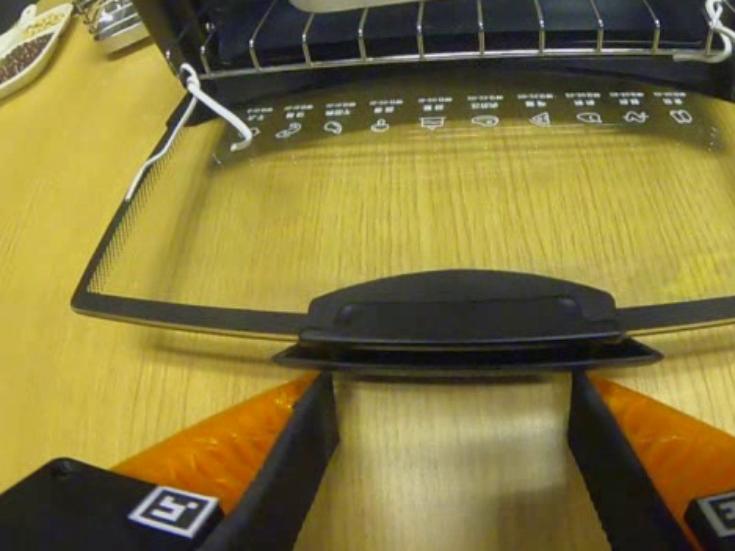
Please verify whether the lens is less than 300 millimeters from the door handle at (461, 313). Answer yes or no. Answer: yes
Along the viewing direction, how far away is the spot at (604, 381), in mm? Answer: The depth is 138 millimeters.
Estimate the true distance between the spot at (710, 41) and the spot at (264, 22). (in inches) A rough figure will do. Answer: My estimate is 8 inches.
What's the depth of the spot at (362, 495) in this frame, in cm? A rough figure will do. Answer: 16 centimeters, roughly.
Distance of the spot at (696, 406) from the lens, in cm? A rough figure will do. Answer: Around 14 centimeters.
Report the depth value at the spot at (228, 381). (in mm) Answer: The spot at (228, 381) sits about 182 millimeters away.
